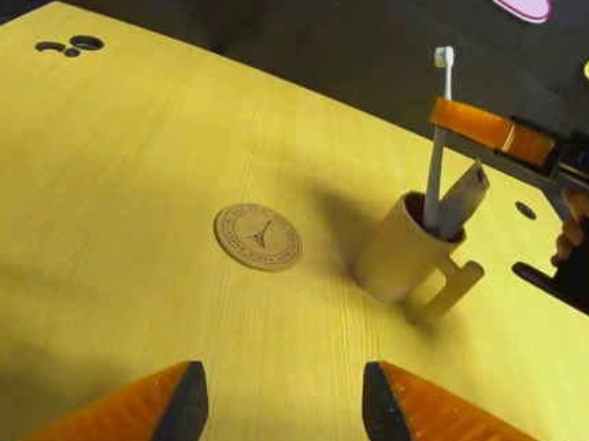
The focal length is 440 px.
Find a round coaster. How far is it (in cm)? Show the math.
Location: (256, 236)
Edge pixels: (216, 216), (298, 257)
Size in pixels = sqrt((298 - 216)**2 + (257 - 216)**2) = 92 px
True size ~ 9.1 cm
Depth = focal length * true size / size in pixels = 440 * 9.1 / 92 = 43.5 cm
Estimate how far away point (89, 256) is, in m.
0.315
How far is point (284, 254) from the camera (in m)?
0.412
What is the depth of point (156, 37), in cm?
67.9
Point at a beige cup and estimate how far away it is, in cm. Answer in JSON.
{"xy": [402, 252], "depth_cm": 38.4}
